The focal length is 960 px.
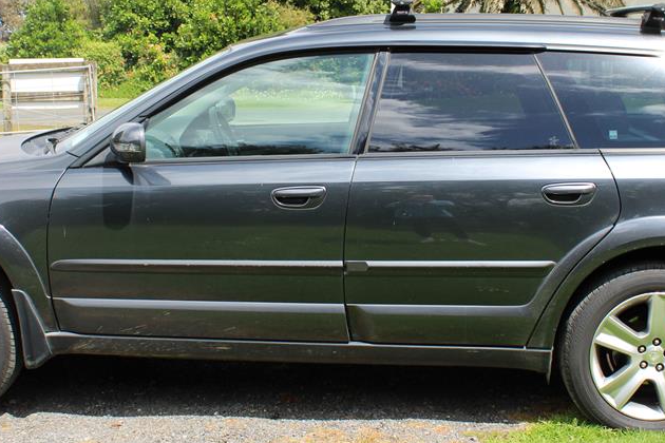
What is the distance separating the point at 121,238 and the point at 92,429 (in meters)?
0.85

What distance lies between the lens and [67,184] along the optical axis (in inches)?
168

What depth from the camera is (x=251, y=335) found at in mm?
4250

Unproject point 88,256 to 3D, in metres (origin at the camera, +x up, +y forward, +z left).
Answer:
(-0.15, 4.26, 1.07)

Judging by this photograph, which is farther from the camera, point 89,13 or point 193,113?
point 89,13

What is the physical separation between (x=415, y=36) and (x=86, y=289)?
1.85 m

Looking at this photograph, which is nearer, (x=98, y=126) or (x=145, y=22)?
(x=98, y=126)

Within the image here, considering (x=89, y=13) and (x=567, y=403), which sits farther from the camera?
(x=89, y=13)

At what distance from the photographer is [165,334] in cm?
431

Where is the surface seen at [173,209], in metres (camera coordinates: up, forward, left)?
(0.05, 4.17, 0.68)

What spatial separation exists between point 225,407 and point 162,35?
35759 millimetres

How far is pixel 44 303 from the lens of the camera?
432 cm

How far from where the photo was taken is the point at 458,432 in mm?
4231

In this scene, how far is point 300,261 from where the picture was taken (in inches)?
162

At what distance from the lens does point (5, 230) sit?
4.27 m

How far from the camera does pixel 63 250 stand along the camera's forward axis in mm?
4269

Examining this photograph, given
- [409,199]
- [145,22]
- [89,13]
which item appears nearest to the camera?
[409,199]

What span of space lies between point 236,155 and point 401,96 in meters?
0.78

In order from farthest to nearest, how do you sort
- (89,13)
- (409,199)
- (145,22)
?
(89,13) → (145,22) → (409,199)

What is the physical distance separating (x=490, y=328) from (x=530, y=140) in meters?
0.83

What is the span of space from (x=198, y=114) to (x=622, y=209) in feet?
6.26

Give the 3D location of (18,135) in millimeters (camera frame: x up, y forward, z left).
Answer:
(483, 5393, 1752)

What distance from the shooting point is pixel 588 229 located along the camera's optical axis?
4.00 meters
